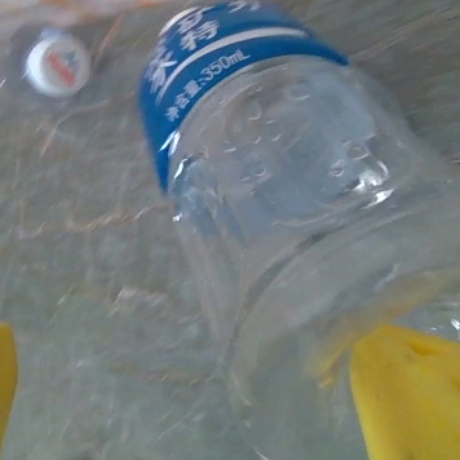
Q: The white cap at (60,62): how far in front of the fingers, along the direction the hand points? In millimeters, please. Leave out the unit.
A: 203
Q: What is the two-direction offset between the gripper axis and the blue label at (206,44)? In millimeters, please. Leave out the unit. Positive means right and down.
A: [7, -37]
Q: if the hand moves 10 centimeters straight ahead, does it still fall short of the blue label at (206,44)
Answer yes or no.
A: No.
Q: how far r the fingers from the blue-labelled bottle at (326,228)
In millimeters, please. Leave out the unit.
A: 45
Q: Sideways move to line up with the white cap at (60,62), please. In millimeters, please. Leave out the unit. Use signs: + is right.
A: -67
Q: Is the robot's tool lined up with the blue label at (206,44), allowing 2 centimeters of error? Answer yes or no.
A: No.
